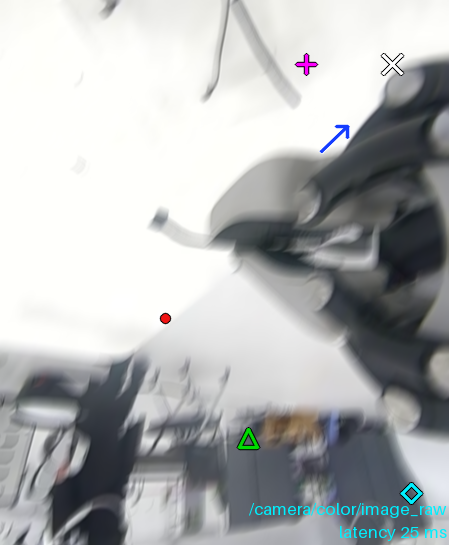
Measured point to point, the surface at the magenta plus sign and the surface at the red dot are 15.9 in apart.
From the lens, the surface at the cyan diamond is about 178.1 in away.
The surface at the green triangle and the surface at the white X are 186.4 in apart.
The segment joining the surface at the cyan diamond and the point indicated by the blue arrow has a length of 226.2 in.
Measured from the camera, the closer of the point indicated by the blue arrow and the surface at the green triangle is the point indicated by the blue arrow.
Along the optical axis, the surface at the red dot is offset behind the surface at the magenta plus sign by 12.1 in.
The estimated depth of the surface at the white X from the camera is 8.3 in.
